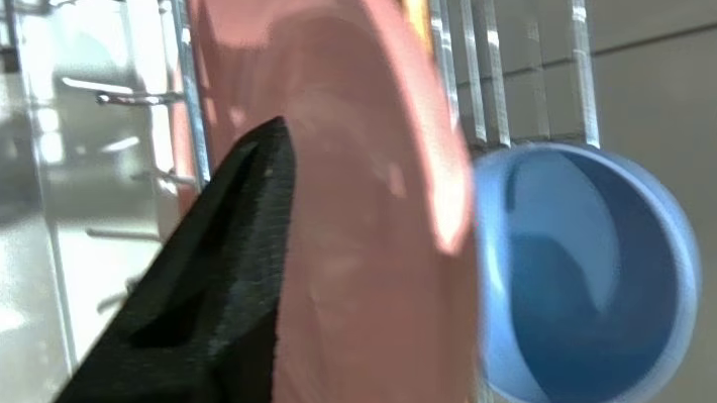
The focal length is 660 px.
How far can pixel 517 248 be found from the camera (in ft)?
1.101

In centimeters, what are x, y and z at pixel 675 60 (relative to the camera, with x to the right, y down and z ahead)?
(20.4, -9.1, 39.5)

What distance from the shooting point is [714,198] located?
37.9cm

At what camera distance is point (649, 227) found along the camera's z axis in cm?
27.2

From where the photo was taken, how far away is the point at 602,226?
0.985 feet

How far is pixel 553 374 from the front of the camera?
0.312m

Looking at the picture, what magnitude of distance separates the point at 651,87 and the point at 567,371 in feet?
0.699

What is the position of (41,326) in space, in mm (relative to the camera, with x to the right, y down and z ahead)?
(-286, 114, 665)

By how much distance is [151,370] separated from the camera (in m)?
0.084

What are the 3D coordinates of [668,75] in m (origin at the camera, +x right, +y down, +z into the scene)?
(0.202, -0.083, 0.402)

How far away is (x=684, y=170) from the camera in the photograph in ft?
1.305

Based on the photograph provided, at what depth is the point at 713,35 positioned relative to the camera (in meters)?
0.368

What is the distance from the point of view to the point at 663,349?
0.853 feet
